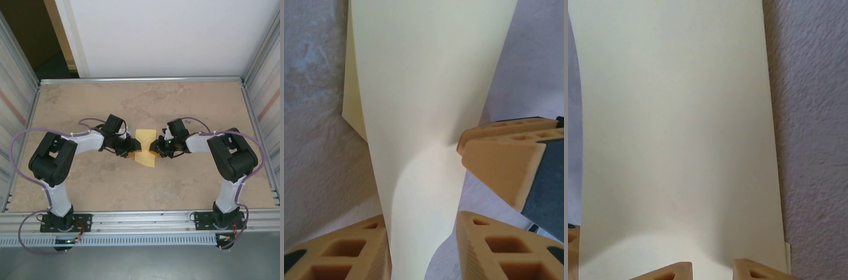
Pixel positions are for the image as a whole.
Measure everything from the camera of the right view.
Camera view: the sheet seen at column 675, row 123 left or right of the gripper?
In this image, the sheet seen at column 675, row 123 sits on the gripper's left.
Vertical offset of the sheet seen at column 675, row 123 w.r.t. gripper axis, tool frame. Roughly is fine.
In the wrist view, the vertical jog that puts the tool tip in line with the sheet seen at column 675, row 123 is 4 cm up.
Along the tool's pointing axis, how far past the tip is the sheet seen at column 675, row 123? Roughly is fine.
In the gripper's forward direction, the gap from the tips to the sheet seen at column 675, row 123 measures 2 cm.
